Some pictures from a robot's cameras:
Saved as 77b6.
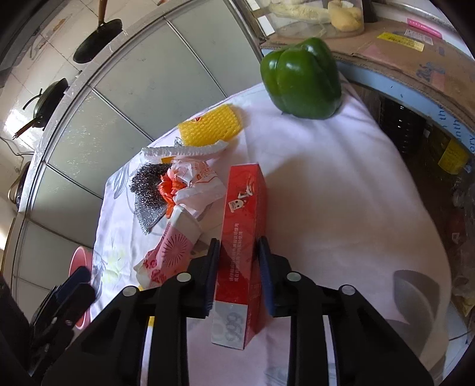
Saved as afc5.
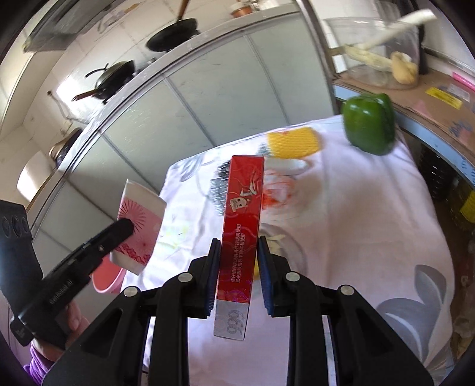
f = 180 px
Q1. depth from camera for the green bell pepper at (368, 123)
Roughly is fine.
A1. Roughly 18cm.

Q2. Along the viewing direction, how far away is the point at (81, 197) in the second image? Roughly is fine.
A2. Roughly 77cm.

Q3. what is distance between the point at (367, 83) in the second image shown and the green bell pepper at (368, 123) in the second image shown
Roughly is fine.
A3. Roughly 19cm.

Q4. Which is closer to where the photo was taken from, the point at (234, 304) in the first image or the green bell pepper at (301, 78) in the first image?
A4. The point at (234, 304) in the first image.

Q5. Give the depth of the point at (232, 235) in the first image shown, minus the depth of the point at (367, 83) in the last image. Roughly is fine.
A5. -14cm.

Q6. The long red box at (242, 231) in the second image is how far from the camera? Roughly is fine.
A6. Roughly 12cm.

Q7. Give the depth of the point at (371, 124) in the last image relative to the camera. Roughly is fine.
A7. Roughly 18cm.

